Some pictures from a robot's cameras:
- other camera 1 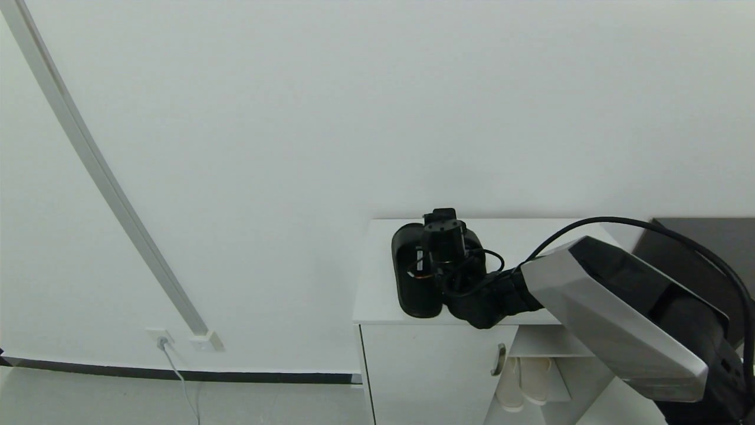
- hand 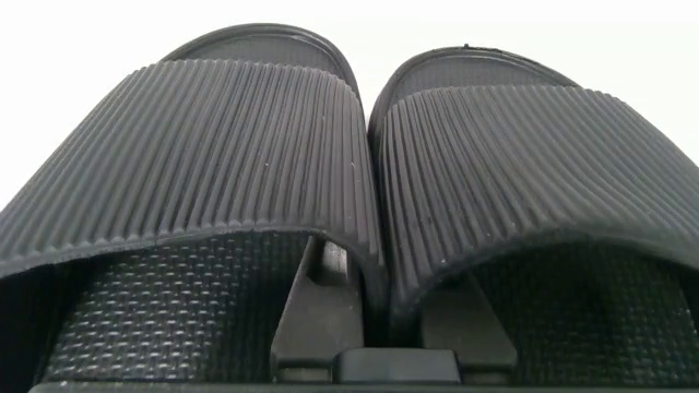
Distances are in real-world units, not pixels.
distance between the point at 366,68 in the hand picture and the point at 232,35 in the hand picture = 100 mm.
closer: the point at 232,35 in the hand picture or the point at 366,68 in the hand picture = The point at 232,35 in the hand picture.
